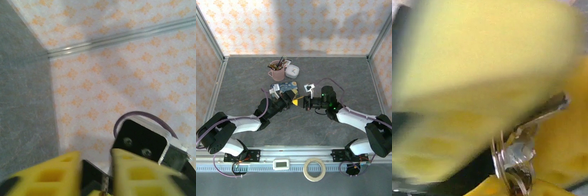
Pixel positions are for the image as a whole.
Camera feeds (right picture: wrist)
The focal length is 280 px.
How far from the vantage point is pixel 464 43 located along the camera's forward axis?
0.051 meters

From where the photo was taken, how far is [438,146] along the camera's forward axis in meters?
0.073

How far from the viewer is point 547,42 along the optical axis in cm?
5.2

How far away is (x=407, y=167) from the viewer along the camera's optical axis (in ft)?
0.270

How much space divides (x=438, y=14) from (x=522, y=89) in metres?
0.021

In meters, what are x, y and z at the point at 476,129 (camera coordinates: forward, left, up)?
(0.066, 0.003, -0.007)

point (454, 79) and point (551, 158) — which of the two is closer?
point (454, 79)

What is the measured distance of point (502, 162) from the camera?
0.298 feet

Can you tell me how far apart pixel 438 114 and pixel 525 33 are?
2.4cm

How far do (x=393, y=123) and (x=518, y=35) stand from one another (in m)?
0.034

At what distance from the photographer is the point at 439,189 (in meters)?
0.110

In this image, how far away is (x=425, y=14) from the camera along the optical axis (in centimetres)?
5.1

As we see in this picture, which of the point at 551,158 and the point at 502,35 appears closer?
the point at 502,35

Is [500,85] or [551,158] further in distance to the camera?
[551,158]

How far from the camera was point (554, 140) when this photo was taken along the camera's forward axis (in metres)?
0.091

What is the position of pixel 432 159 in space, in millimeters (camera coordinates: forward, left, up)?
(79, 15, -17)
